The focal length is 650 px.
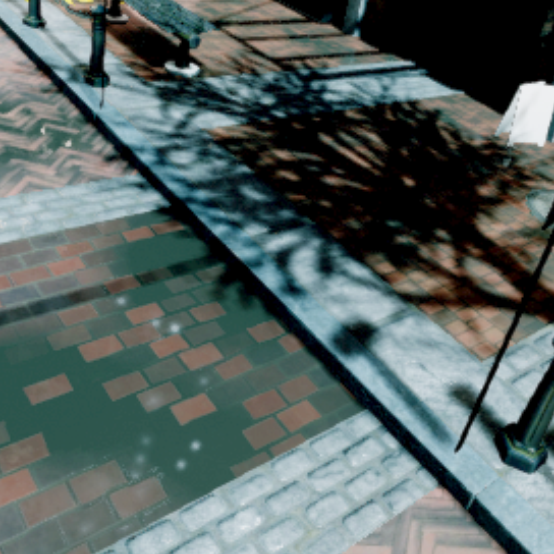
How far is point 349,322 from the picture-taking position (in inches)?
182

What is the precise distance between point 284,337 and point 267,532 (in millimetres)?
1429

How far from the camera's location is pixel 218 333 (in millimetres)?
4525

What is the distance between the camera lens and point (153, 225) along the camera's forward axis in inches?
213

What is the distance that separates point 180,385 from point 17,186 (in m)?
2.57

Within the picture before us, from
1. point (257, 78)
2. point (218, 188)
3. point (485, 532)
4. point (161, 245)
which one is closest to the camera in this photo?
point (485, 532)

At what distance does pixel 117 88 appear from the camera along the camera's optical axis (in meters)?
7.13

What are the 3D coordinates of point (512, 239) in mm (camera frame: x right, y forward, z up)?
(2187, 5977, 380)

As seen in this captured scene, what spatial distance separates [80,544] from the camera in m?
3.27

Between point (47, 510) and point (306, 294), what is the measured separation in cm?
217

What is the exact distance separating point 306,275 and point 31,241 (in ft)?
6.84

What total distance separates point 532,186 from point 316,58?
12.8 feet

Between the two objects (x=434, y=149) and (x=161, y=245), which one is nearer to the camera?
(x=161, y=245)

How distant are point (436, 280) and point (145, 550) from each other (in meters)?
3.01

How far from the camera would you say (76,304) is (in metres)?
4.51

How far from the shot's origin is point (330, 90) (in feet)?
27.0

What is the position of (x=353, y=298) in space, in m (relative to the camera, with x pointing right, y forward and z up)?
(0.57, 4.84, -0.13)

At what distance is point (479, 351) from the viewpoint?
464 centimetres

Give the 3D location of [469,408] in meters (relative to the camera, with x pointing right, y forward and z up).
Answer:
(1.20, 4.16, -0.79)

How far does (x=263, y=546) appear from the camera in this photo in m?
3.40

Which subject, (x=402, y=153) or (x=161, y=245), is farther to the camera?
(x=402, y=153)

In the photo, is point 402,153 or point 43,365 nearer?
point 43,365

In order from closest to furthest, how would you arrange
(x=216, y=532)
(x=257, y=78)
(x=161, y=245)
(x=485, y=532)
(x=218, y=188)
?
1. (x=216, y=532)
2. (x=485, y=532)
3. (x=161, y=245)
4. (x=218, y=188)
5. (x=257, y=78)
